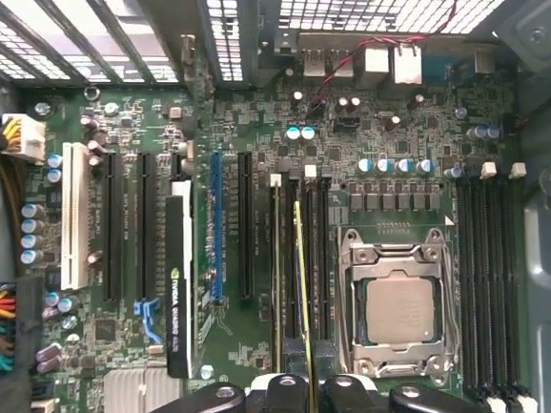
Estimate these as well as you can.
- Find the depth of the processor socket @ (x=397, y=306).
- 9.2 inches
- Is the motherboard @ (x=362, y=159) in excess of 20 inches from the lens?
- no
- How far does the processor socket @ (x=397, y=306) sit from the point at (x=355, y=394)?
- 5.7 inches
- How far is the point at (x=130, y=412) from me, looking through this camera?
- 8.6 inches
- Depth reading at the point at (x=527, y=375)?
- 9.5 inches
- Report the depth value at the point at (x=355, y=394).
- 4.0 inches
- how far away is the point at (x=354, y=227) from the camera in this shot
- 9.6 inches
